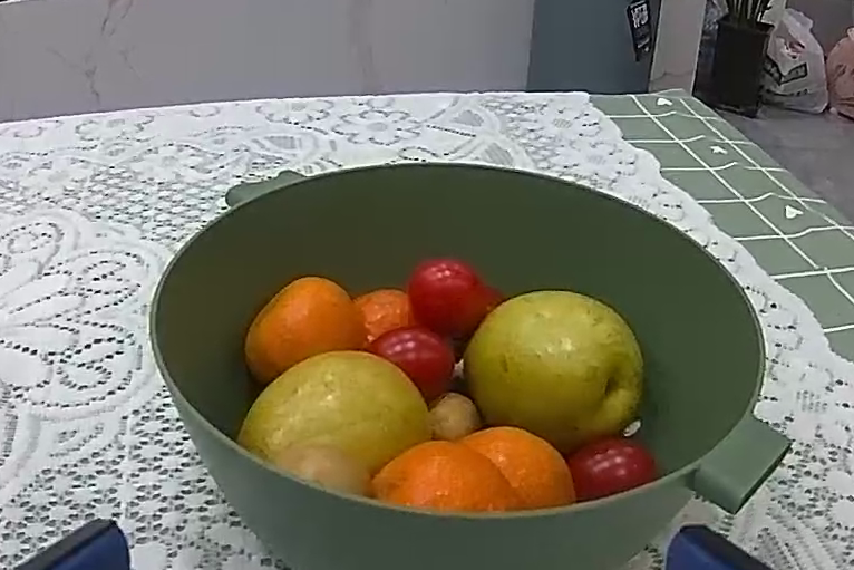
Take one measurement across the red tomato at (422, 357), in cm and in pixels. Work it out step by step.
Real span: about 2.9 cm
Edges: (392, 331), (451, 382)
Span in pixels = sqrt((451 - 392)^2 + (382 - 331)^2) = 78 px
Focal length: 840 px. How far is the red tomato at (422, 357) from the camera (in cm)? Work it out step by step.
Depth = focal length * real span / span in pixels = 840 * 2.9 / 78 = 31.2 cm
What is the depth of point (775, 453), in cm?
20.8
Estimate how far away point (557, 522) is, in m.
0.195
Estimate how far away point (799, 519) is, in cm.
29.5
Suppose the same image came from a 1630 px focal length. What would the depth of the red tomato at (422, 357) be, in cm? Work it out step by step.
Depth = focal length * real span / span in pixels = 1630 * 2.9 / 78 = 60.6 cm
